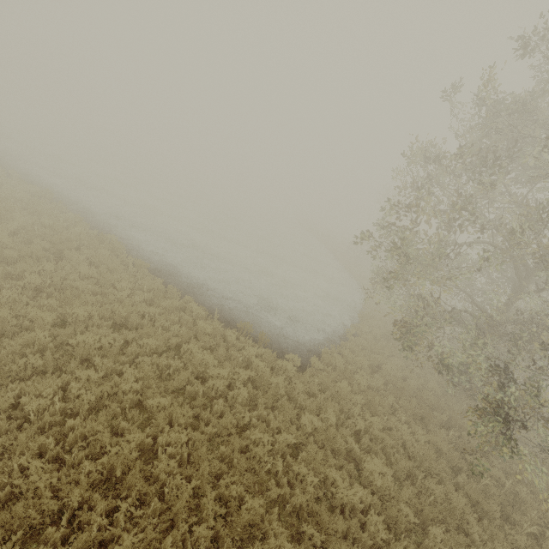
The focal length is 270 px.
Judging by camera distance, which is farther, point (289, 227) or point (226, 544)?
point (289, 227)

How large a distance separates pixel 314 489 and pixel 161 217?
20.4 meters

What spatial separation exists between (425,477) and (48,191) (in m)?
20.7

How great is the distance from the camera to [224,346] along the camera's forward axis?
9523 mm

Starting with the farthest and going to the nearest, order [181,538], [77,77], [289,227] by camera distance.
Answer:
[77,77] → [289,227] → [181,538]

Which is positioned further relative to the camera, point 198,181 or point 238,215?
point 198,181

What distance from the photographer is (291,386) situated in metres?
8.44

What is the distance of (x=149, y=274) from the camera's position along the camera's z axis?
11.7 metres

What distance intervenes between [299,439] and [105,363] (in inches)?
203

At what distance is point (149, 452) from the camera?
555cm

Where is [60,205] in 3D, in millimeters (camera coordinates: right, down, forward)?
(-10861, -3504, 13930)

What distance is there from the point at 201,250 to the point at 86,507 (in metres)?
15.0

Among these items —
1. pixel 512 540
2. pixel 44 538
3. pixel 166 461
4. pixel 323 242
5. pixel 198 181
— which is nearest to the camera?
pixel 44 538

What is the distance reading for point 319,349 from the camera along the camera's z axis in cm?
1213

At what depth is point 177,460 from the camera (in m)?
5.61

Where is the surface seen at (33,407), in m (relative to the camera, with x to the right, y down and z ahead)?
(-4.50, 2.48, 5.11)

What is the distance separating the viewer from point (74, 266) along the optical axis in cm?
991

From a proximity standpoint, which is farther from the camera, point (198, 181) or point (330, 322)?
point (198, 181)

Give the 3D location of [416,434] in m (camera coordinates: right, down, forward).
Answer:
(4.63, 5.21, 8.95)

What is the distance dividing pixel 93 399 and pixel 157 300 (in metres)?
4.61
